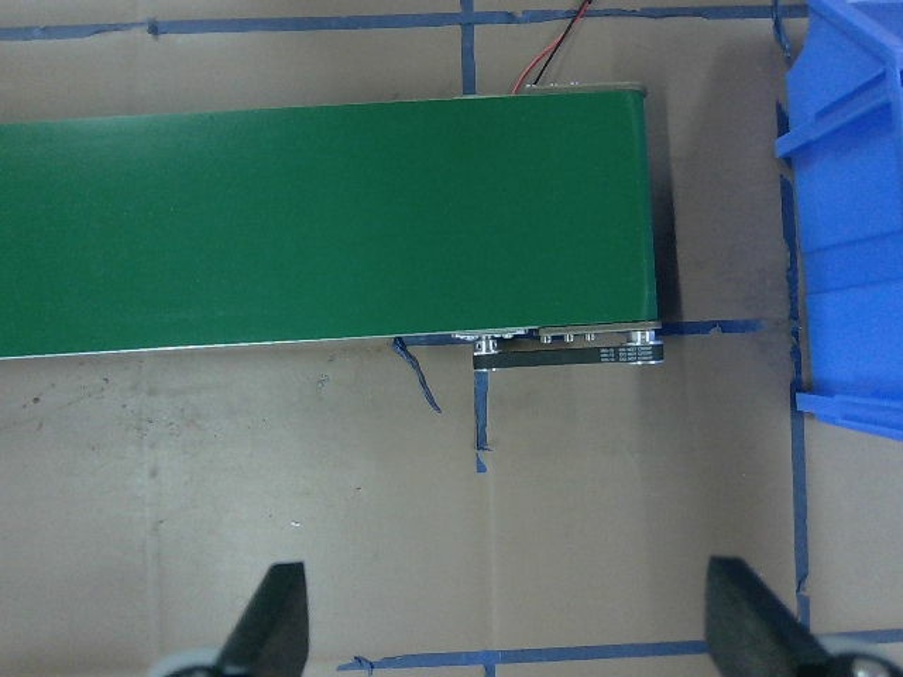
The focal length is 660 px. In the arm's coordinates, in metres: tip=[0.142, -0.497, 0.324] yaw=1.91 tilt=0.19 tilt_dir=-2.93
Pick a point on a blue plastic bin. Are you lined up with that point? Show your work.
Blue plastic bin: at (841, 141)
Where the gripper would land: (463, 448)
Error right in the image ≈ 0.247 m
Error up in the image ≈ 0.199 m
Image right, in the arm's axes = (cos(yaw), sin(yaw)) = (cos(1.91), sin(1.91)) = (-0.333, 0.943)
Image up, in the arm's axes = (-sin(yaw), cos(yaw)) = (-0.943, -0.333)
Move = error right × image right + error up × image up = 0.247 × (-0.333, 0.943) + 0.199 × (-0.943, -0.333) = (-0.270, 0.167) m
Target = tip + move = (0.142, -0.497) + (-0.270, 0.167) = (-0.128, -0.330) m
Length of the move = √((-0.270)² + 0.167²) = 0.317 m
Lined up (within 0.02 m)? 0.317 ≥ 0.02, so no
